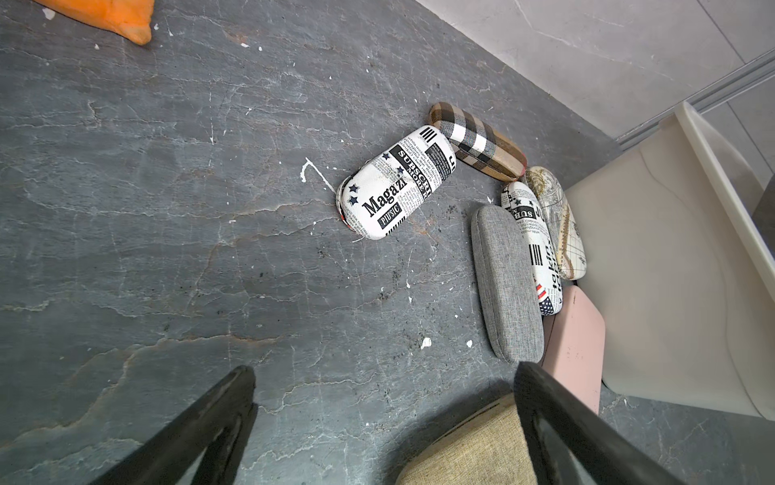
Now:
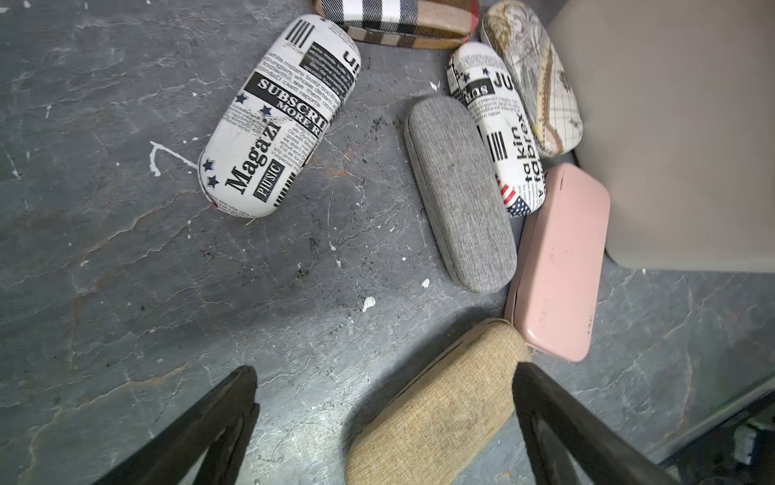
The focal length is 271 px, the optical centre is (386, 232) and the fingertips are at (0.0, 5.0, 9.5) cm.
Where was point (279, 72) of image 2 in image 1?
[412, 151]
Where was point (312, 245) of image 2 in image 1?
[394, 277]
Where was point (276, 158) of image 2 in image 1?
[399, 202]
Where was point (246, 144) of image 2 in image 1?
[384, 185]
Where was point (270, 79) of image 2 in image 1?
[406, 152]
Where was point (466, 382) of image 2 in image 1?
[506, 438]
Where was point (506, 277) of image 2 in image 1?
[537, 357]
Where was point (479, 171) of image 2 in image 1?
[524, 267]
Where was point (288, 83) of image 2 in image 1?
[416, 159]
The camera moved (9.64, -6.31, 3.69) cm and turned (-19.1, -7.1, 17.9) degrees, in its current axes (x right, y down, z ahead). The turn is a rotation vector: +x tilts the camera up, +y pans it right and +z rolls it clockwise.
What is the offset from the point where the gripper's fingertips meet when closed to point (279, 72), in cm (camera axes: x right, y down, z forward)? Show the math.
In image 1: (412, 151)
Lens distortion: small
With the camera's turn undone = (412, 151) rotated by (19.1, 7.1, -17.9) degrees = (406, 25)
Parallax in x = 406 - 279 = 127 px
Pixels from centre = 406 - 386 = 20 px
Depth = (focal length · move right - pixels from centre · move ahead) / parallax = (271 · 9.64 - 20 · 3.69) / 127 = (2612.44 - 73.8) / 127 = 2538.64 / 127 = 20.0 cm
Right of the camera ≈ -7.9 cm
Down from the camera ≈ -11.0 cm
From the fingertips = (right, down, depth) - fingertips = (-7.9, -11.0, 20.0) - (0.0, 5.0, 9.5) = (-7.9, -16.0, 10.5) cm
Between the fingers? no
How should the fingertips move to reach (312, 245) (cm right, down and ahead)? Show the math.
In image 1: (394, 277)
Lens distortion: small
With the camera's turn undone = (394, 277) rotated by (19.1, 7.1, -17.9) degrees = (427, 177)
Parallax in x = 427 - 312 = 115 px
Pixels from centre = 427 - 386 = 41 px
Depth = (focal length · move right - pixels from centre · move ahead) / parallax = (271 · 9.64 - 41 · 3.69) / 115 = (2612.44 - 151.29) / 115 = 2461.15 / 115 = 21.4 cm
Right of the camera = (x - centre x) · depth / focal length = (312 - 386) · 21.4 / 271 = -5.8 cm
Down from the camera = (y - centre y) · depth / focal length = (245 - 232) · 21.4 / 271 = 1.0 cm
From the fingertips = (right, down, depth) - fingertips = (-5.8, 1.0, 21.4) - (0.0, 5.0, 9.5) = (-5.8, -4.0, 11.9) cm
Between the fingers? no
